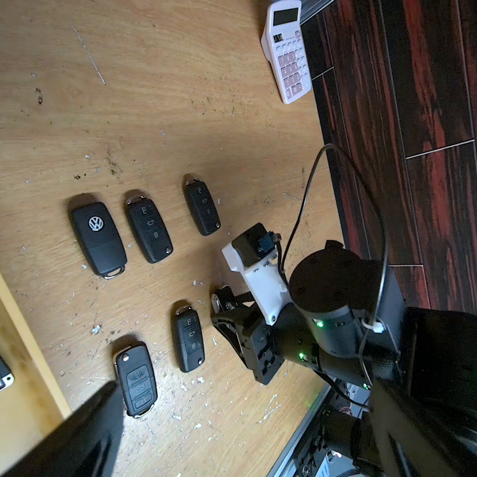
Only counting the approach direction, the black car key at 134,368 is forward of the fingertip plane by 4.9 inches.
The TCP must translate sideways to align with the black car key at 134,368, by 4.3 inches left.
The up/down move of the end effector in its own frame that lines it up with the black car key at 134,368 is 5.6 inches down.
